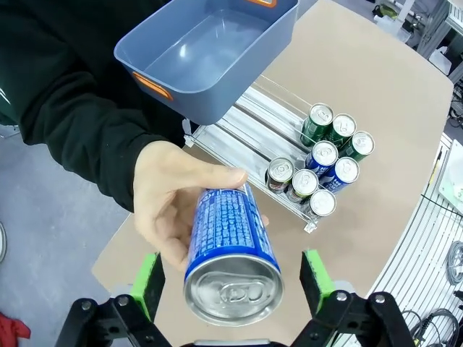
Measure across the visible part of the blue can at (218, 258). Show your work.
Physical size ≈ 4.3 cm
Endpoints: (187, 264), (271, 249)
Size in the image = √((271 - 187)² + (264 - 249)²) = 85 px
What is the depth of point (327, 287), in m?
0.106
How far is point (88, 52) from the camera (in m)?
0.376
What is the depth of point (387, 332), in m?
0.069
